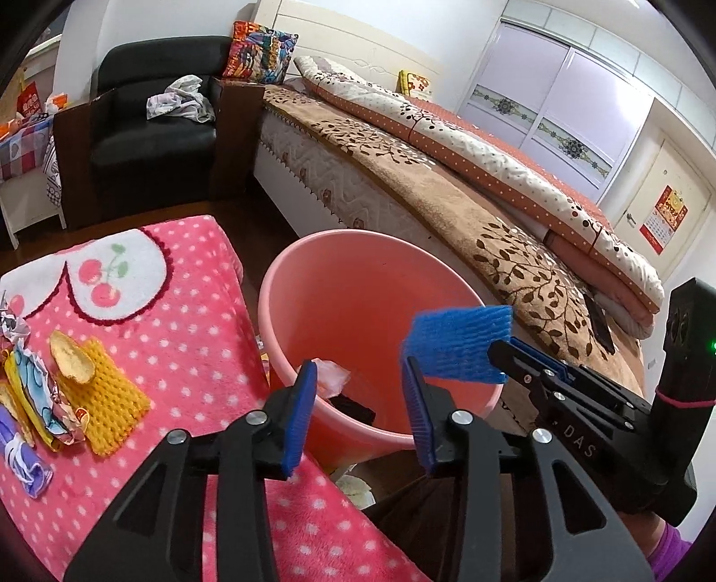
the point at (385, 96) distance from viewpoint	32.9 inches
the point at (261, 303) / the point at (392, 368) distance	9.8 inches
the point at (268, 340) observed depth	6.5 inches
the point at (527, 98) z-depth	70.1 inches
